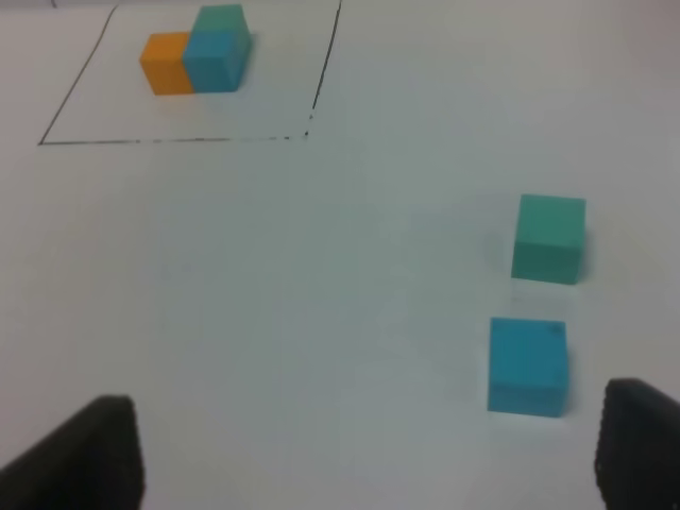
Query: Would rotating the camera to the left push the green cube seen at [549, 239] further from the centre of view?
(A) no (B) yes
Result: (B)
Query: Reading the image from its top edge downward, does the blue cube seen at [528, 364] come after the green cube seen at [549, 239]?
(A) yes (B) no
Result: (A)
